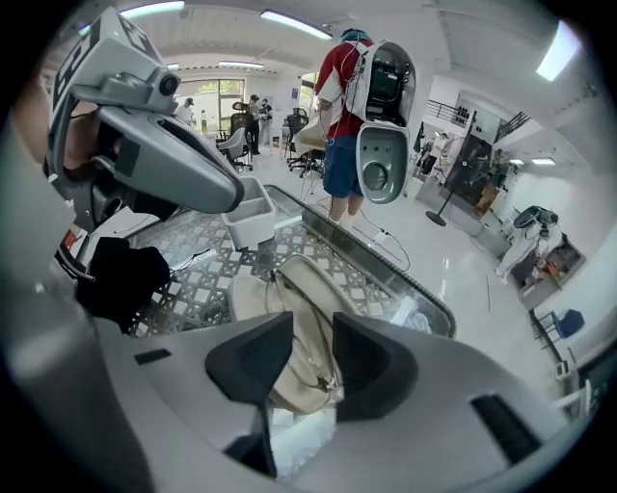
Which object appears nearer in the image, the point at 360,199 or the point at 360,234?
the point at 360,199

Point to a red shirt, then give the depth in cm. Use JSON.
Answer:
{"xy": [346, 130], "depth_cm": 71.0}

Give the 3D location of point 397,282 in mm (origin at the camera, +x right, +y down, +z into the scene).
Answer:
(166, 78, 251)

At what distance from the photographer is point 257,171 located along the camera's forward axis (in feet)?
8.053

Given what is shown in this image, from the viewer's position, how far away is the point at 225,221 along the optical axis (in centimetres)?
21.6

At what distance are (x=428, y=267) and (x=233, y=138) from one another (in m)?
2.450

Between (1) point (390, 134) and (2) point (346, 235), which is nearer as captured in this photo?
(2) point (346, 235)

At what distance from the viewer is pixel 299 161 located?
2.819 m

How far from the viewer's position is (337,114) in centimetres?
67.9

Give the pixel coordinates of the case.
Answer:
(301, 284)

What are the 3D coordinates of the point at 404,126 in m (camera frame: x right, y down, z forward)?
(0.488, -0.609, 0.562)

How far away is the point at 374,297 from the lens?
0.231 m

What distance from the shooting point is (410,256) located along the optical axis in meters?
1.280

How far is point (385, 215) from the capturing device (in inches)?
69.96

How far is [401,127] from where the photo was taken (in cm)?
56.1

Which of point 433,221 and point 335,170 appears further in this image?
point 433,221

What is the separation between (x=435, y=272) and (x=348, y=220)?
102.7 cm

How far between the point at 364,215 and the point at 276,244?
1594mm

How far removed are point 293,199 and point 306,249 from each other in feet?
0.638
